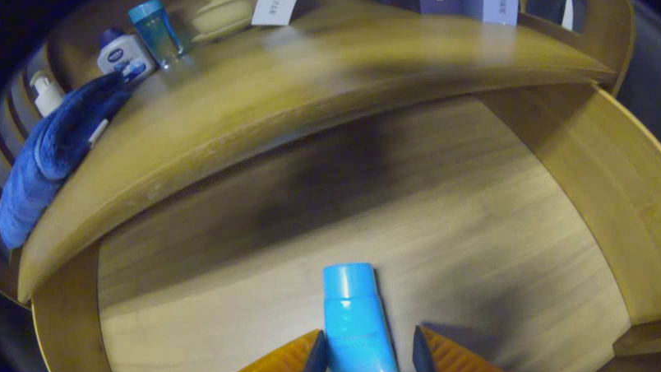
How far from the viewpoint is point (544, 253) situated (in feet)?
0.459

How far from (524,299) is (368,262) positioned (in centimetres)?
11.2

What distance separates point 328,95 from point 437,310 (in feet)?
0.485

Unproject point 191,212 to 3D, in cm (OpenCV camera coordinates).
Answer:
(-13.4, 2.3, 23.5)

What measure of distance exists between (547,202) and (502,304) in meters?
0.104

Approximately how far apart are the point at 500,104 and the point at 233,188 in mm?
261

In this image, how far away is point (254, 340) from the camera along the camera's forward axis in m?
0.153

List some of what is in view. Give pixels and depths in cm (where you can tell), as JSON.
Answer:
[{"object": "open drawer", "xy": [515, 198], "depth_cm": 17.4}, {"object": "bench", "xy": [301, 91]}, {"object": "blue tube", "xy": [361, 342], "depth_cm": 12.3}, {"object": "blue towel", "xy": [56, 153]}, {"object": "dish", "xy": [221, 16]}]

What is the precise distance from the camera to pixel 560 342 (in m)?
0.096

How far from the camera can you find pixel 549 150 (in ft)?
0.533

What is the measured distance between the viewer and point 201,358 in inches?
5.87

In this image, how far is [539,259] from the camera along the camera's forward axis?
5.45 inches

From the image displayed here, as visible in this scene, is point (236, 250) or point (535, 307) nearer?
point (535, 307)

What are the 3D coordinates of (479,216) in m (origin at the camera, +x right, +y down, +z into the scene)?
(0.107, 0.022, 0.173)

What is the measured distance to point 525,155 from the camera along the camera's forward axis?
195 millimetres

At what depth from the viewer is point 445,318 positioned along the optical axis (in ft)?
0.440
